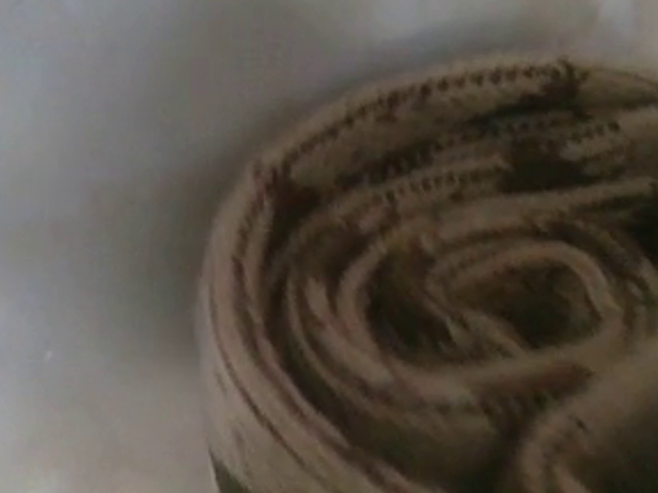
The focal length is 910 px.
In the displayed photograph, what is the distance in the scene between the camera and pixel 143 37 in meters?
0.076

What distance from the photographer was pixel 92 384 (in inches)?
3.73

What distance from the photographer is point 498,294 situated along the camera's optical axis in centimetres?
8.8

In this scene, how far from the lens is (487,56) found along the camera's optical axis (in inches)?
3.89

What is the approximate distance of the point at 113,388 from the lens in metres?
0.097

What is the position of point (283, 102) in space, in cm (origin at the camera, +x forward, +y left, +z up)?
(8.8, 0.5, 1.4)

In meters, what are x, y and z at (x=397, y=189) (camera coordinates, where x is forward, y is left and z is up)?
(0.093, -0.007, 0.006)

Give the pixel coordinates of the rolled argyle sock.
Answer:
[553,429]

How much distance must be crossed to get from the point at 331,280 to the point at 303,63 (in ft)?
0.068

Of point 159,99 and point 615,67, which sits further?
point 615,67

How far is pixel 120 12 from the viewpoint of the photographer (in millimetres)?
73

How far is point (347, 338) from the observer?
8.1 centimetres

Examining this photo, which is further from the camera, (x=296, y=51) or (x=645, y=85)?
(x=645, y=85)

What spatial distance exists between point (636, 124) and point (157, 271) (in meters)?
0.052

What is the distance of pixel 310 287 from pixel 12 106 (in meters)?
0.031

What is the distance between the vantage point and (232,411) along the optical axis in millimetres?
81
